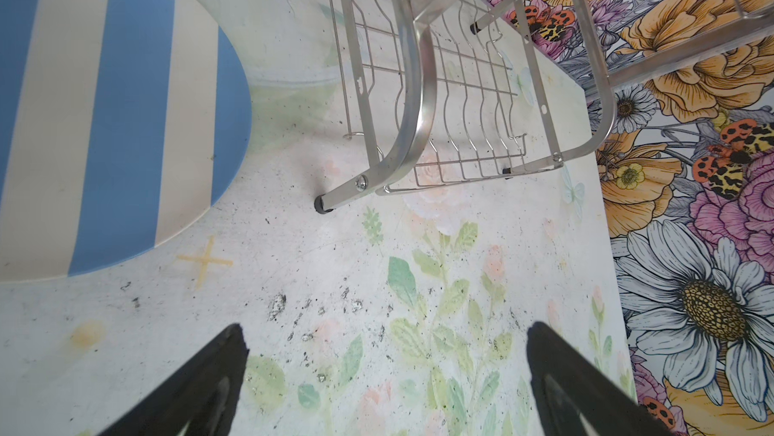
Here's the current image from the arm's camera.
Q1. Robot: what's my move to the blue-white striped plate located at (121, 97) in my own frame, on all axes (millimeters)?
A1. 174mm to the left; 48mm up; 127mm forward

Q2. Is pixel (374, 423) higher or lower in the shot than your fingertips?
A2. lower

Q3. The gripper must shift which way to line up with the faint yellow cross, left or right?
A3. left

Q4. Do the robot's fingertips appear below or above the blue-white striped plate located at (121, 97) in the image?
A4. below

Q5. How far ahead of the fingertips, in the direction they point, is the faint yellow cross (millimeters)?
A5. 90mm

